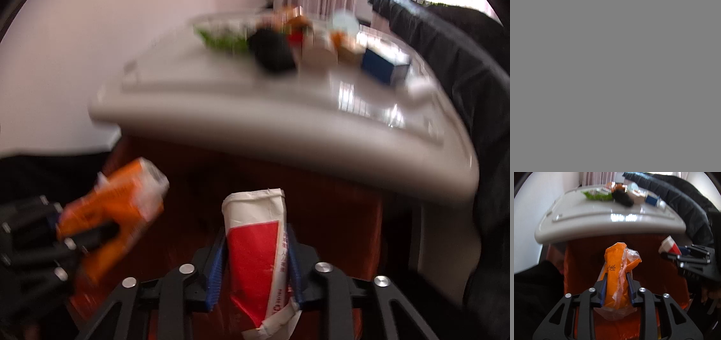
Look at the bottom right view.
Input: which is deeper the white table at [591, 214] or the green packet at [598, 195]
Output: Looks like the green packet.
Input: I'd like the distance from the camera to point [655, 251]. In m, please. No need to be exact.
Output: Maybe 0.31 metres.
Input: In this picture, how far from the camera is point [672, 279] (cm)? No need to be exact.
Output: It's 25 centimetres away.
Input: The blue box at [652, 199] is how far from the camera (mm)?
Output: I'd say 271 millimetres.
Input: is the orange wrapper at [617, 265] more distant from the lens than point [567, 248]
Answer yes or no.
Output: No.
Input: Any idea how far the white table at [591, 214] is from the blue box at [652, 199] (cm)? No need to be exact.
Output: Best guess: 28 centimetres.
